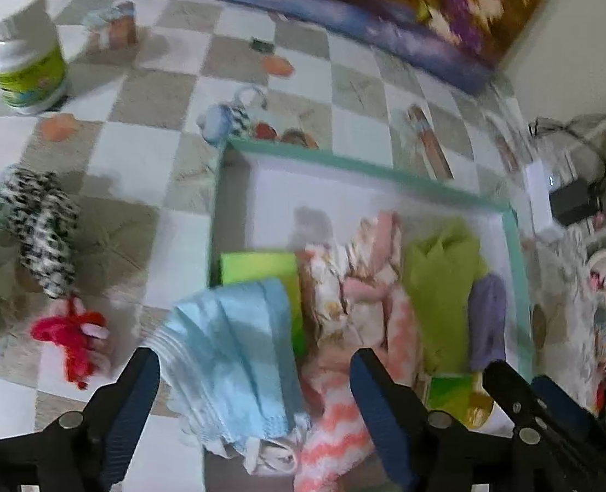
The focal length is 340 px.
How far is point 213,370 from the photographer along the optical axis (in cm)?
14.7

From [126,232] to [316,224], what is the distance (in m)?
0.133

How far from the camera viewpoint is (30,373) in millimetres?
145

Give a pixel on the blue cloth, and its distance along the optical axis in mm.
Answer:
[238,356], 153 mm

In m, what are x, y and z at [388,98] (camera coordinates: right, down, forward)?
(0.096, -0.158, 0.332)

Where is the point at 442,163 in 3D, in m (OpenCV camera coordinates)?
(0.150, -0.087, 0.329)

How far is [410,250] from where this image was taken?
25.9cm

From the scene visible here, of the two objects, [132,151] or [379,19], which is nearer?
[132,151]

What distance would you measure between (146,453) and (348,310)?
0.153 m

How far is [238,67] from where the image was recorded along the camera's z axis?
0.276 metres

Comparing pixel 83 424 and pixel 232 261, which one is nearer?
pixel 83 424

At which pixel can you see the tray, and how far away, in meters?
(364, 167), 0.251 meters

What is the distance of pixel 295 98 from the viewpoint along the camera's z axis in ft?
0.933

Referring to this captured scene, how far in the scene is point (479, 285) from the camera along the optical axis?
0.897ft

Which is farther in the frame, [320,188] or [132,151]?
[320,188]

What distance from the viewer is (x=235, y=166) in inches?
9.31

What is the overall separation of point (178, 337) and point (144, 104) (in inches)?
7.62

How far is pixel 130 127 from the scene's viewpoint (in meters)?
0.222

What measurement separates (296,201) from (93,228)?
0.144 m
